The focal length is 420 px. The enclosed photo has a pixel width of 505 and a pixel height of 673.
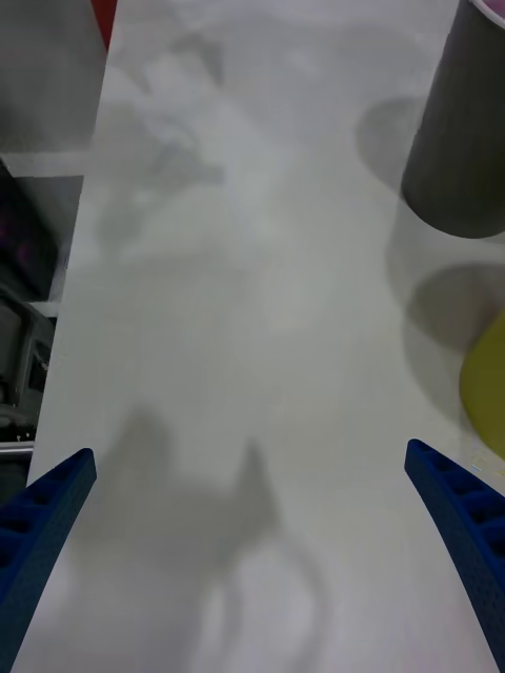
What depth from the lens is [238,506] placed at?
0.371 metres

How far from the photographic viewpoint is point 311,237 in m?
0.509

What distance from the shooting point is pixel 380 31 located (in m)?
0.711

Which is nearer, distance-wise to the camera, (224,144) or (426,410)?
(426,410)

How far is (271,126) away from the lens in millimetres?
595

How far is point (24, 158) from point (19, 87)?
209mm

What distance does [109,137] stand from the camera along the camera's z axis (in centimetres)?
57.2

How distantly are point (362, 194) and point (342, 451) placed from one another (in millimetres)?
339

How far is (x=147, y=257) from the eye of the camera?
0.486 meters

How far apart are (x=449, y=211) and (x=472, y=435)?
0.263m

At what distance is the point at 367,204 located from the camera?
21.06 inches

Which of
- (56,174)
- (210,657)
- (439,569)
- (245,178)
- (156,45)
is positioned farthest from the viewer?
(56,174)

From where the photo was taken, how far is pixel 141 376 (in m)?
0.420

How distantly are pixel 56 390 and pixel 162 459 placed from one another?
0.127 m

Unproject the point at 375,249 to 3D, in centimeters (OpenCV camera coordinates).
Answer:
(15.5, -11.0, 50.3)

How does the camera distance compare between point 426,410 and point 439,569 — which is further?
point 426,410

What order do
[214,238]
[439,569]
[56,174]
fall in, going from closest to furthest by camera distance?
[439,569] → [214,238] → [56,174]

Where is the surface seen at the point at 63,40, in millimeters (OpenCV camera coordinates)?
(-427, -694, 946)

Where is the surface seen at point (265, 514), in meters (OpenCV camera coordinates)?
(0.016, 0.157, 0.369)

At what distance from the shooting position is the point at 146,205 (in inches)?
20.50

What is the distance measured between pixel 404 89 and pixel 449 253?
1.043 feet

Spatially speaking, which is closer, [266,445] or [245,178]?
[266,445]

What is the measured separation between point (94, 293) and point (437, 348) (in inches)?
15.02
